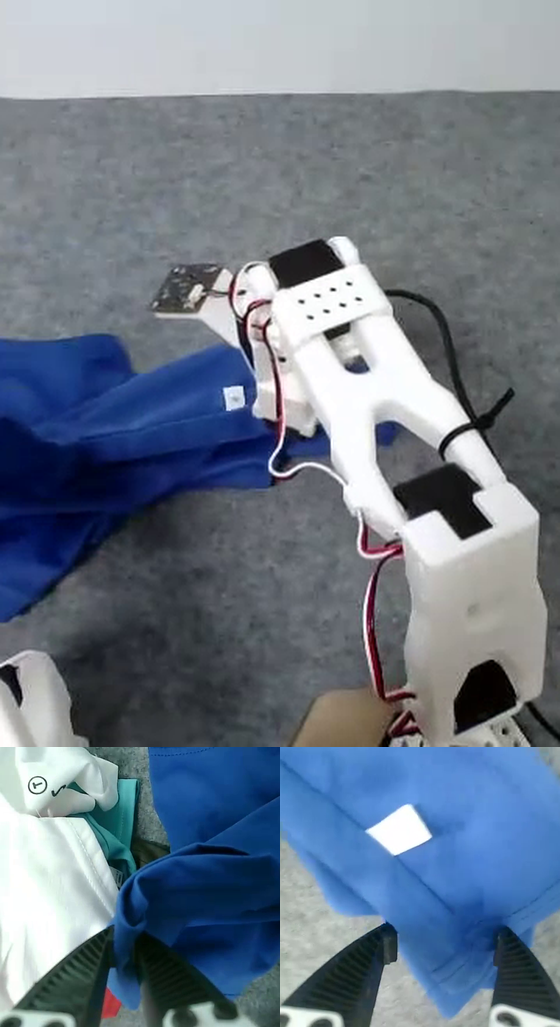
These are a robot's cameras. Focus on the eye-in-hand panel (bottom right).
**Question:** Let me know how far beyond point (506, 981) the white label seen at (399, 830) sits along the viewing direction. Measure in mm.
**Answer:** ~38 mm

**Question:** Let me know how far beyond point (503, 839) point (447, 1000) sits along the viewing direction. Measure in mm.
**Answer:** ~39 mm

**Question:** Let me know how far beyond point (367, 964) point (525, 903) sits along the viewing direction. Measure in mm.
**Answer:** ~41 mm

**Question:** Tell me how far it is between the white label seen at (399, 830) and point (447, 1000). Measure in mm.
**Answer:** ~110 mm

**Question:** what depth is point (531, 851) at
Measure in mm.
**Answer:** ~131 mm

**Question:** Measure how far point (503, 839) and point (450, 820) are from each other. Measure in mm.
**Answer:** ~28 mm

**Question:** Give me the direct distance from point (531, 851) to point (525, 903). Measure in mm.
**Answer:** ~28 mm

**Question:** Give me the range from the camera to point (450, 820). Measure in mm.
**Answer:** ~128 mm

